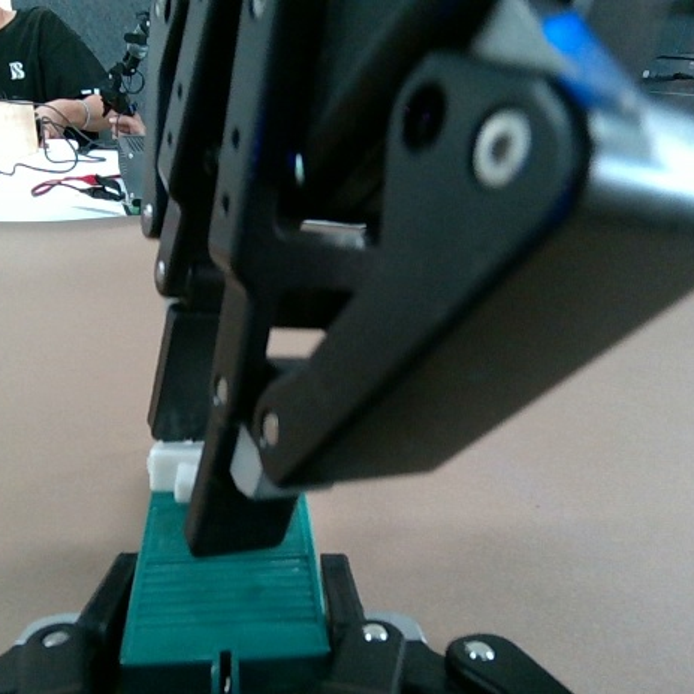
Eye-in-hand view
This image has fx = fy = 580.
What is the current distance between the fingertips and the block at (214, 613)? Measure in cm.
4.4 cm

